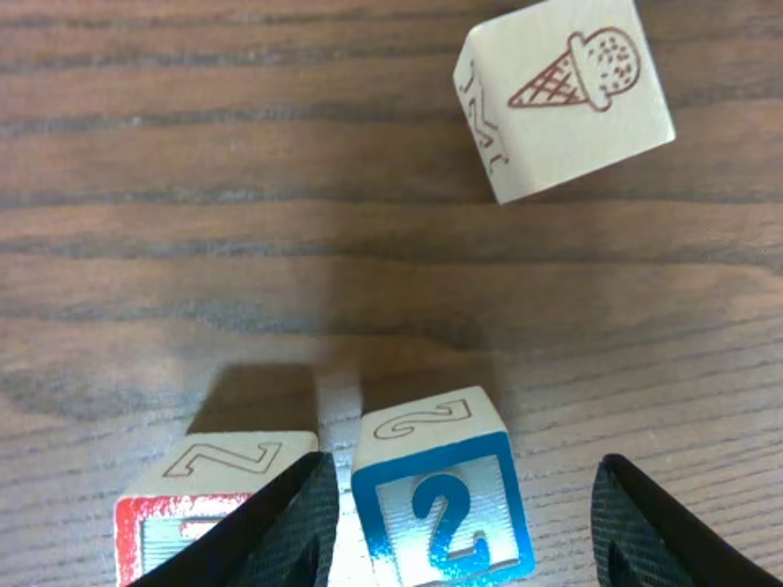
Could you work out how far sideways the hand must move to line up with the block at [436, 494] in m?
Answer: 0.003 to the left
